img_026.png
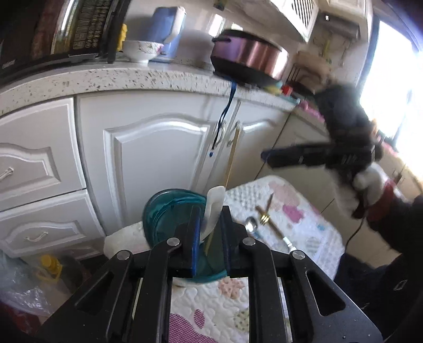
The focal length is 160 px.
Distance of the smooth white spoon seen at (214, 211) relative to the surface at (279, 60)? Roughly 68.2 cm.
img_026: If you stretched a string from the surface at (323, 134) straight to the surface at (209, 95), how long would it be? Roughly 61.4 cm.
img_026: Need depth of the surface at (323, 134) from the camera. Roughly 63.9 cm.
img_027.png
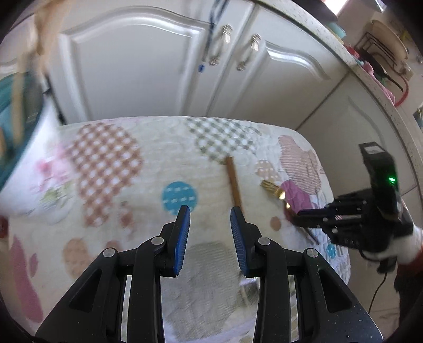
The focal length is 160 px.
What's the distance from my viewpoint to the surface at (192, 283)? Roughly 14.4 cm.
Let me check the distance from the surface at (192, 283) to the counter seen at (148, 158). Roughly 15.7 cm.
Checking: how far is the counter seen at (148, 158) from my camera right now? Roughly 19.6 cm.
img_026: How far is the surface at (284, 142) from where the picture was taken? Roughly 82.0 cm.
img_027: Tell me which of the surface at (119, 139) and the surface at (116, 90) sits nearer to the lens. The surface at (119, 139).
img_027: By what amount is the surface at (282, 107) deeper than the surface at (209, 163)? Roughly 28.6 cm.
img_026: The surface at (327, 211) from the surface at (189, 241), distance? Roughly 91.3 cm.
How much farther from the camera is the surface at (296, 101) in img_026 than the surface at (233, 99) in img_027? 29.8 cm.
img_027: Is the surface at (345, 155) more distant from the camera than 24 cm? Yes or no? Yes.
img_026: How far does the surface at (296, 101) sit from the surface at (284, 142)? Roughly 24.7 cm.
